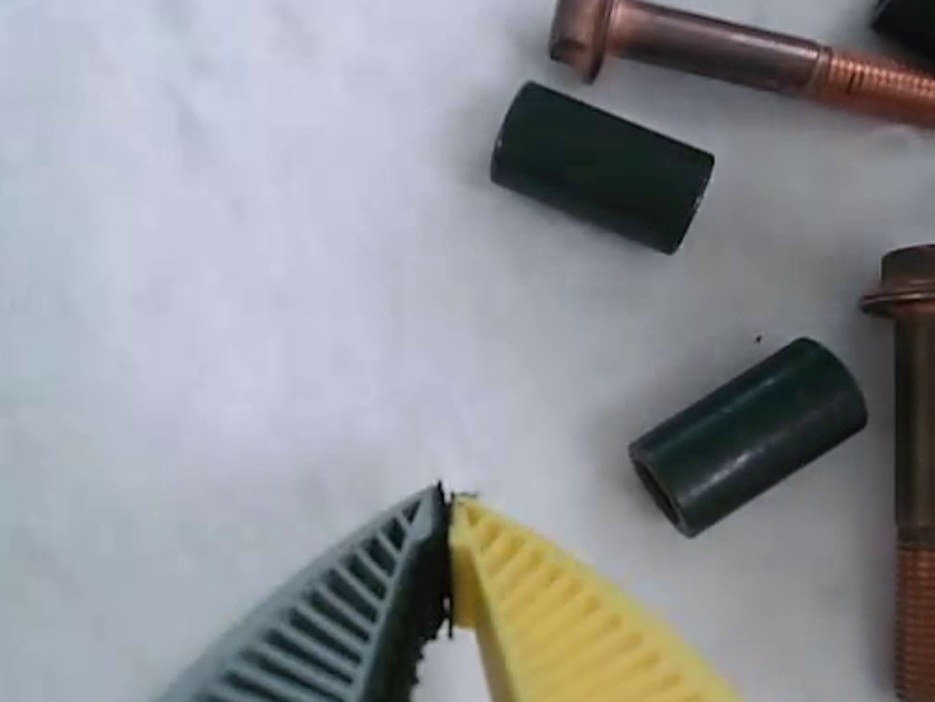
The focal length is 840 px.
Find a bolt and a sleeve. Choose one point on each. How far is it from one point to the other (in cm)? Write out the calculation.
Bolt: pixel (926, 469), depth: about 13.9 cm
Sleeve: pixel (749, 437), depth: about 13.7 cm
Offset across the image: about 3.0 cm
Depth offset = 13.9 - 13.7 = 0.2 cm
Distance = sqrt(offset across the image^2 + depth offset^2) = sqrt(3.0^2 + 0.2^2) = 3.0 cm
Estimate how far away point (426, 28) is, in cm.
16.9
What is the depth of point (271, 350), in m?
0.163
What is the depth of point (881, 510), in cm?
15.1
